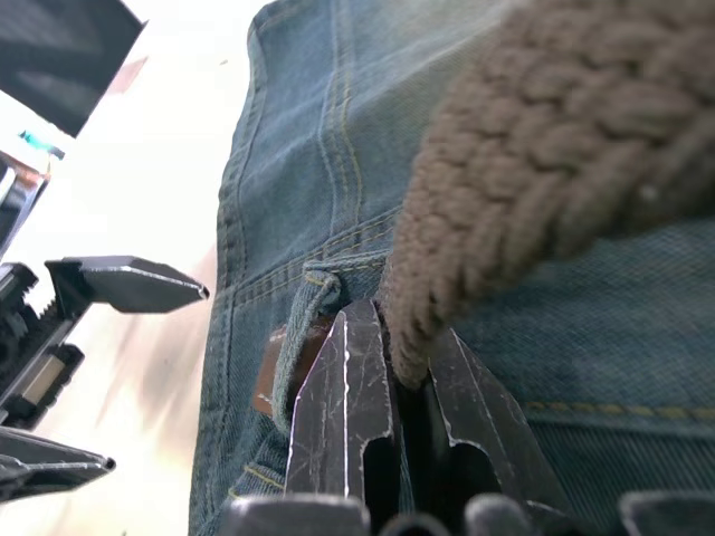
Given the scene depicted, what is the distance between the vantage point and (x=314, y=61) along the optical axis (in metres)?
0.24

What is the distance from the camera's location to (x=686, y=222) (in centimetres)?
8.6

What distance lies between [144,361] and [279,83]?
172 mm

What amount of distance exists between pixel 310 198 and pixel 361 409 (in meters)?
0.14

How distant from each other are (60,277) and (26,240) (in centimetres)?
39.0

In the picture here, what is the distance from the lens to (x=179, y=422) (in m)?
0.18

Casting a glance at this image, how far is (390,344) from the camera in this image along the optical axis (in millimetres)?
75

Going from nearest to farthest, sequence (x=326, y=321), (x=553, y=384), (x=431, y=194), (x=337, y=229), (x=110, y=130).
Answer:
(x=431, y=194)
(x=553, y=384)
(x=326, y=321)
(x=337, y=229)
(x=110, y=130)

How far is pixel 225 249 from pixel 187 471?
0.10m

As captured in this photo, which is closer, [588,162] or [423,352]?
[588,162]

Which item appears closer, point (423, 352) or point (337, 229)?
point (423, 352)

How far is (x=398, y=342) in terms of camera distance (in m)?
0.07

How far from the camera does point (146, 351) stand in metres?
0.23

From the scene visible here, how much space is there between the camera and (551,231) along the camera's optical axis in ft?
0.17

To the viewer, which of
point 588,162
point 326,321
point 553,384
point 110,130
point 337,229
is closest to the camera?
point 588,162

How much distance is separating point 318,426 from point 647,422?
0.220 ft

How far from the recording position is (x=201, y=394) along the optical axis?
0.572 ft

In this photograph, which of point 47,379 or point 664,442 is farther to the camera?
point 47,379

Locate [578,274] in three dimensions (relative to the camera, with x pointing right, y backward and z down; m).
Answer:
(0.048, -0.096, 0.002)

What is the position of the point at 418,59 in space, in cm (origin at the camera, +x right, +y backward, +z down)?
(2.5, -17.8, -8.4)

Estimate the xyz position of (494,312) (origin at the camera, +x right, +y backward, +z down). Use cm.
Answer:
(3.1, -10.2, 1.1)

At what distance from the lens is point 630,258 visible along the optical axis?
9.1 cm

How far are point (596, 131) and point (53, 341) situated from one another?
20.5cm
